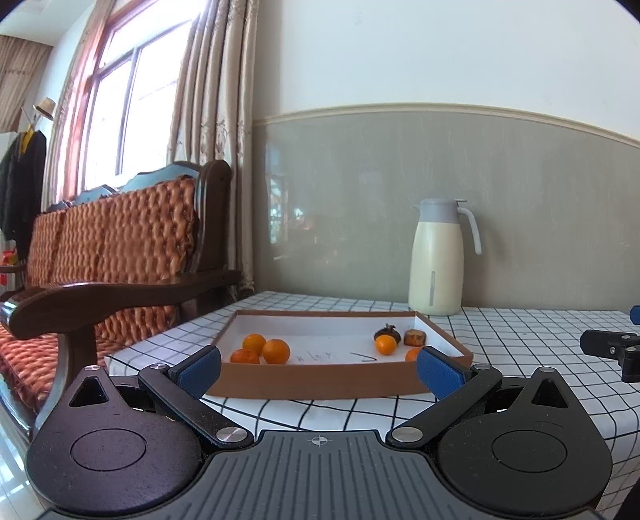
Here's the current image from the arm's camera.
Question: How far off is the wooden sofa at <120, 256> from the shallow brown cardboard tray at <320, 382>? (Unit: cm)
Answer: Best guess: 90.5 cm.

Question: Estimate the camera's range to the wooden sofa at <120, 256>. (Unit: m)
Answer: It's roughly 0.876 m from the lens.

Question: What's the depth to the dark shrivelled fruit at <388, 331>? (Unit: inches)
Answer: About 19.5 in.

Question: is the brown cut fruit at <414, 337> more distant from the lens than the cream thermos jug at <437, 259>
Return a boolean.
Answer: false

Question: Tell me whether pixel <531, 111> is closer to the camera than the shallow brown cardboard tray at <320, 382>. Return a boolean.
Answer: false

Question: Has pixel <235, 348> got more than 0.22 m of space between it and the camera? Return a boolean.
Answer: true

